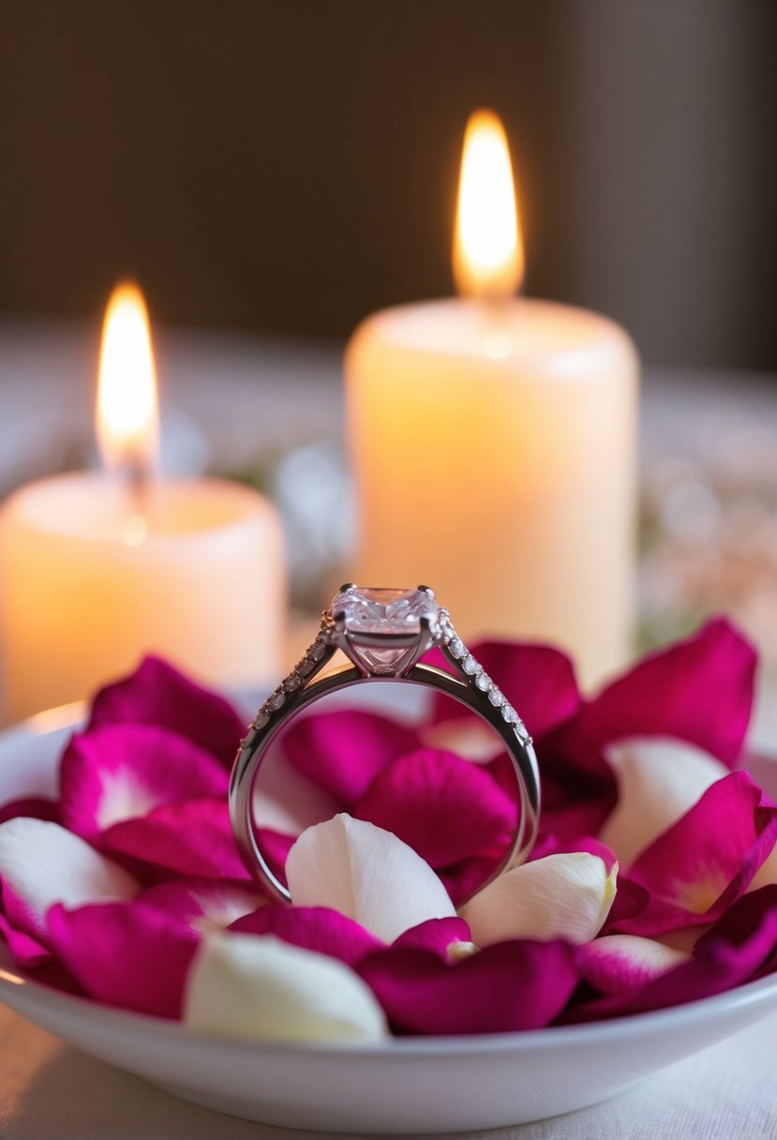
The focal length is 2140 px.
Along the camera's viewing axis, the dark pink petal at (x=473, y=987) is 5.4 inches out.
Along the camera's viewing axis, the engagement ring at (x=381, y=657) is 6.0 inches out.
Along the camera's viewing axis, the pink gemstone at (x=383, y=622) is 5.9 inches out.
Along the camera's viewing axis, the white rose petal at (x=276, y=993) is 5.2 inches out.
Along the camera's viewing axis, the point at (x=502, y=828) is 6.5 inches out.
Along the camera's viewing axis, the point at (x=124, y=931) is 5.5 inches out.
